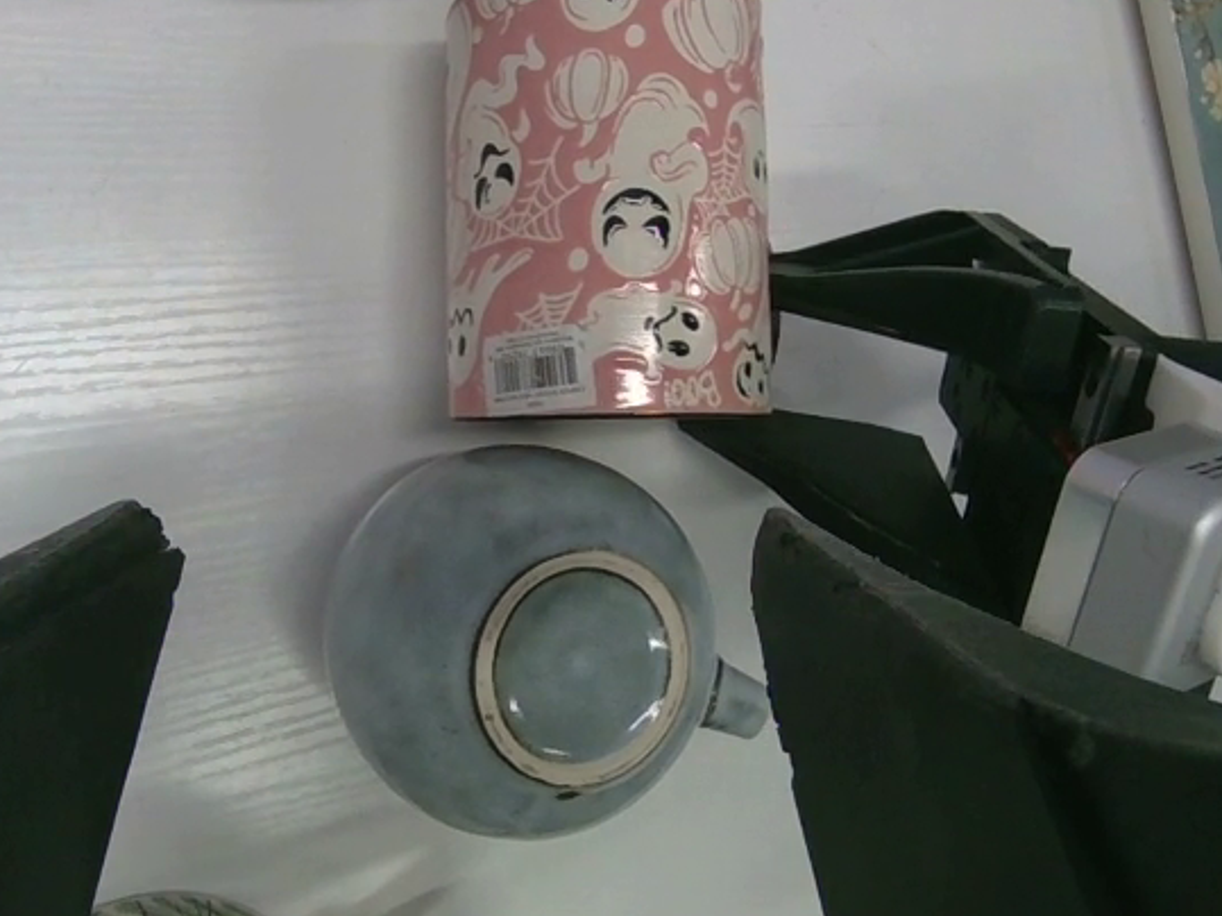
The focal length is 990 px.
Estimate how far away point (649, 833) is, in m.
0.322
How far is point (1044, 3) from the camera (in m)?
0.393
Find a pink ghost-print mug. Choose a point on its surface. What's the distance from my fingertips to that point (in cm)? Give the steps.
Where the fingertips would meet: pixel (455, 522), depth ≈ 14.9 cm
Pink ghost-print mug: pixel (604, 28), depth ≈ 23.0 cm
Forward = object depth - fingertip depth = 23.0 - 14.9 = 8.1 cm
Right of the fingertips ≈ 3.2 cm
Down from the fingertips ≈ -10.7 cm
Distance = √(forward² + right² + down²) = √(8.1² + 3.2² + (-10.7)²) = 13.8 cm
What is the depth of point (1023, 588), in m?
0.226
